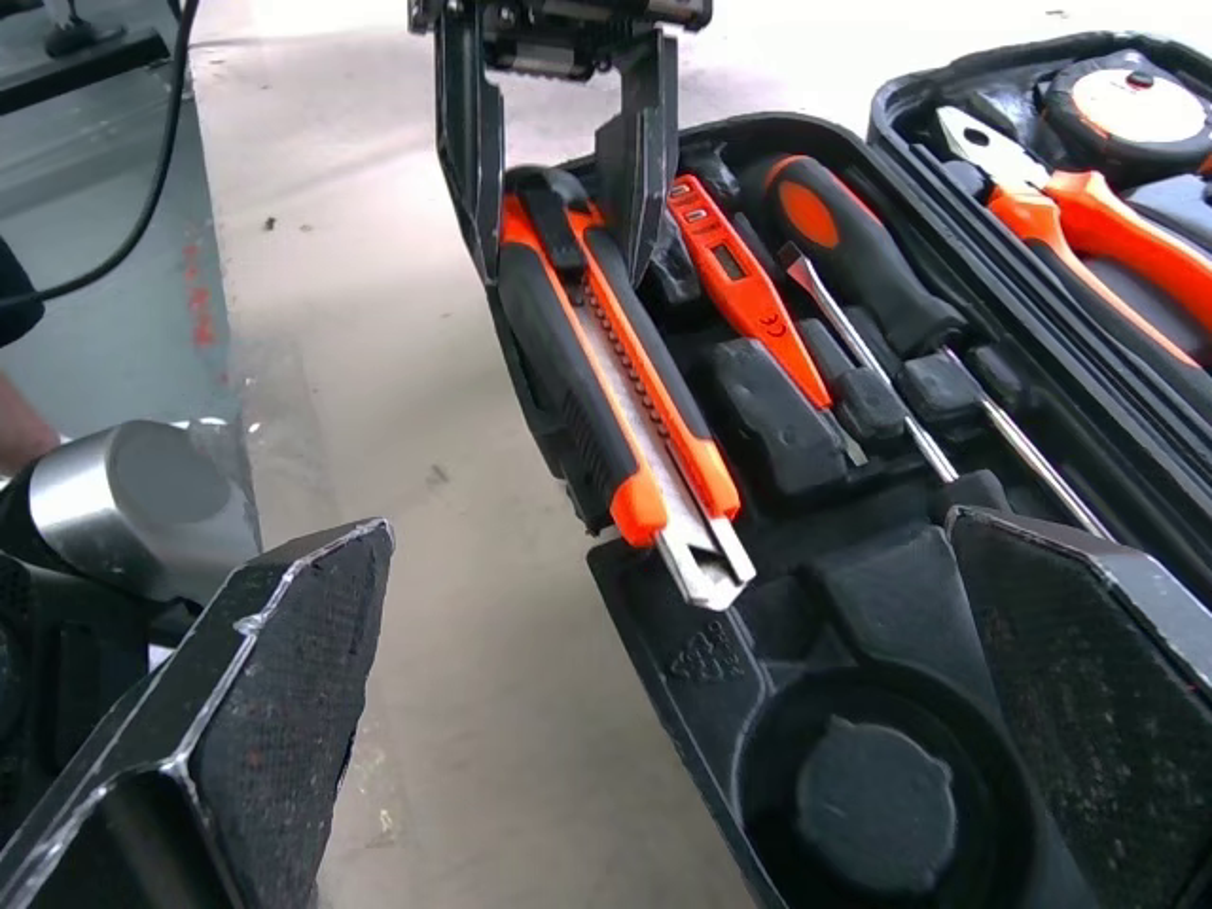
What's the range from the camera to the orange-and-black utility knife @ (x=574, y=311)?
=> 19.6 cm
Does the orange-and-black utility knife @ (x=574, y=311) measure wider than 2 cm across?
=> Yes
